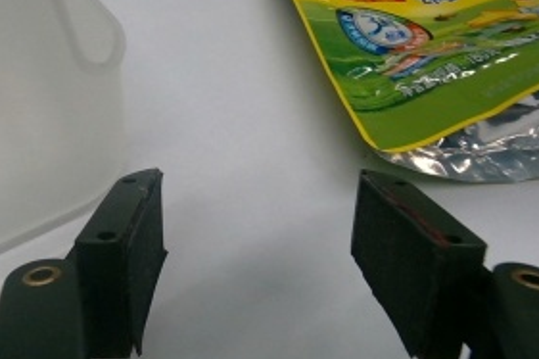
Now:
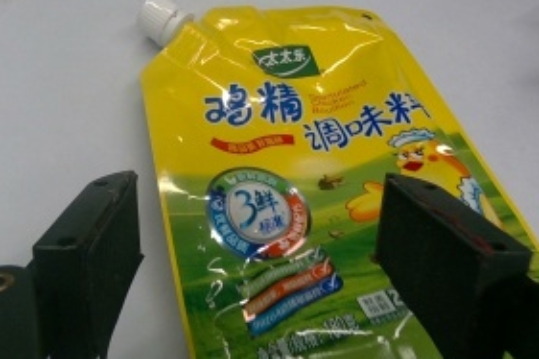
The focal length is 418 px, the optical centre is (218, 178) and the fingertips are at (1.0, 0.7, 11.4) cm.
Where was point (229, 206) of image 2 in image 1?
[357, 20]
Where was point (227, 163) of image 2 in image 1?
[349, 3]
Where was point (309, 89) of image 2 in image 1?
out of view
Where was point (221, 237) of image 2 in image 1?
[353, 38]
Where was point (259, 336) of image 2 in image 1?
[401, 81]
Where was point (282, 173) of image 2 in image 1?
[400, 14]
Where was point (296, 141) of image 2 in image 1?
[407, 0]
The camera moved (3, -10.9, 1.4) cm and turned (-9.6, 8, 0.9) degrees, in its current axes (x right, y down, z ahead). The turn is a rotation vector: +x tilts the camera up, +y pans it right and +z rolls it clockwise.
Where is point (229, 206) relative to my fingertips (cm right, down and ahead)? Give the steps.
Match in image 1: (357, 20)
Lens distortion: small
With the camera's turn undone = (357, 20) rotated by (9.6, -8, -0.9) degrees = (300, -60)
Shift in y = -60 - 206 = -266 px
Pixels from centre = -60 - 178 = -238 px
Depth = (focal length * move down - pixels from centre * move ahead) / shift = (418 * (-10.9) - (-238) * 1.4) / (-266) = (-4556.2 - (-333.2)) / (-266) = -4223 / (-266) = 15.9 cm
Right of the camera = (x - centre x) * depth / focal length = (229 - 218) * 15.9 / 418 = 0.4 cm
Down from the camera = (y - centre y) * depth / focal length = (206 - 178) * 15.9 / 418 = 1.1 cm
Offset = (right, down, depth) - fingertips = (0.4, 1.1, 15.9) - (1.0, 0.7, 11.4) = (-0.6, 0.4, 4.5) cm
Between the fingers? no
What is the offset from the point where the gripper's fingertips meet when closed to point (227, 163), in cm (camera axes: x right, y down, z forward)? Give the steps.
Match in image 1: (349, 3)
Lens distortion: small
With the camera's turn undone = (349, 3) rotated by (9.6, -8, -0.9) degrees = (292, -80)
Shift in y = -80 - 163 = -243 px
Pixels from centre = -80 - 178 = -258 px
Depth = (focal length * move down - pixels from centre * move ahead) / shift = (418 * (-10.9) - (-258) * 1.4) / (-243) = (-4556.2 - (-361.2)) / (-243) = -4195 / (-243) = 17.3 cm
Right of the camera = (x - centre x) * depth / focal length = (227 - 218) * 17.3 / 418 = 0.4 cm
Down from the camera = (y - centre y) * depth / focal length = (163 - 178) * 17.3 / 418 = -0.6 cm
Offset = (right, down, depth) - fingertips = (0.4, -0.6, 17.3) - (1.0, 0.7, 11.4) = (-0.6, -1.3, 5.9) cm
Between the fingers? no
